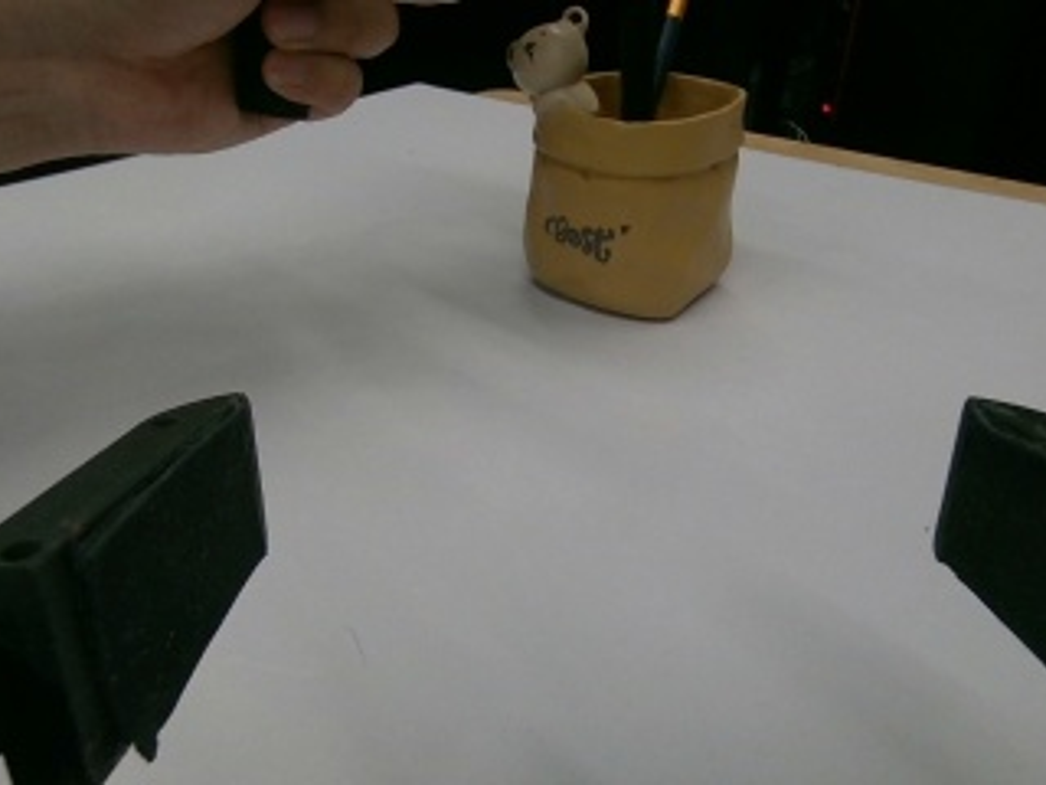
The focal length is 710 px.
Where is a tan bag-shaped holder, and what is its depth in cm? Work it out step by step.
Position in the image: (629, 204)
Edges: (531, 185), (730, 203)
Size in the image = sqrt((730 - 531)^2 + (203 - 185)^2) = 200 px
Real size ≈ 7.6 cm
Distance from the camera = focal length * real size / size in the image = 710 * 7.6 / 200 = 27.0 cm
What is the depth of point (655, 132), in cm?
23.6
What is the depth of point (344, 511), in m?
0.20
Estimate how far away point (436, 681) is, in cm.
15.7
